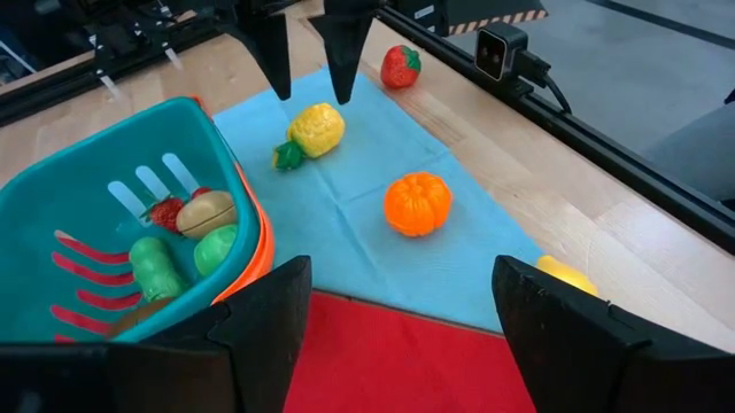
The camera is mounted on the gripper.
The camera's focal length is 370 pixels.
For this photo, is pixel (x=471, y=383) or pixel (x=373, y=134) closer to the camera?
pixel (x=471, y=383)
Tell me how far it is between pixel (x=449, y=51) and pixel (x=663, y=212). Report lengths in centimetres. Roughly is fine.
30 centimeters
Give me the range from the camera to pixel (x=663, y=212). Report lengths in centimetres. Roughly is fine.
28 centimeters
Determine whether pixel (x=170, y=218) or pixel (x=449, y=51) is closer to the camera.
pixel (x=170, y=218)
